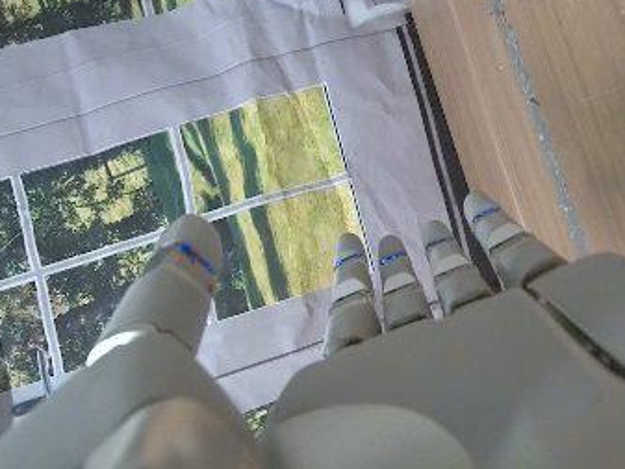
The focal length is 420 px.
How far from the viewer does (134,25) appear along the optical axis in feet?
1.91

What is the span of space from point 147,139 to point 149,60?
3.77 inches

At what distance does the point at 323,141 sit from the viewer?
1.713ft

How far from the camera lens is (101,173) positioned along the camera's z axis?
0.57m

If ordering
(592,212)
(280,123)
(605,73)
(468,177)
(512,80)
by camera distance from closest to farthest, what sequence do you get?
(605,73), (592,212), (512,80), (468,177), (280,123)

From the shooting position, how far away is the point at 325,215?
51.2 cm

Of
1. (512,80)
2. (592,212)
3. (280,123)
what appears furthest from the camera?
(280,123)

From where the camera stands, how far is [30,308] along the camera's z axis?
0.57 m

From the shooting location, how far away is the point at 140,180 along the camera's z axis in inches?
21.93

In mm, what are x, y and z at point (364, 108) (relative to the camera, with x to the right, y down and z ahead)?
(69, -147, 520)

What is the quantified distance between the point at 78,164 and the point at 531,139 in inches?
20.85

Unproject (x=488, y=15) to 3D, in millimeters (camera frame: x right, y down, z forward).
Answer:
(122, -139, 265)

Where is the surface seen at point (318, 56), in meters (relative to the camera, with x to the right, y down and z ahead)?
(0.012, -0.208, 0.533)

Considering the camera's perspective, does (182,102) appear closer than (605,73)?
No

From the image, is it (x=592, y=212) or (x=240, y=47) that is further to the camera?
(x=240, y=47)

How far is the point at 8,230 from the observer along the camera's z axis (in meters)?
0.58

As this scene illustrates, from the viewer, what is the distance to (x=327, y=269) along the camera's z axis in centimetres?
50.4

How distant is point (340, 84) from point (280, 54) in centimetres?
8.2

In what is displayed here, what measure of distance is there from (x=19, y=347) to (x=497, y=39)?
0.61m

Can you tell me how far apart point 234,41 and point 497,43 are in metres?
0.38

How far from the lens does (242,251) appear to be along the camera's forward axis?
0.52 meters

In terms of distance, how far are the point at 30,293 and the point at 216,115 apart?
29.3 cm

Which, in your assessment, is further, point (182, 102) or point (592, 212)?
point (182, 102)
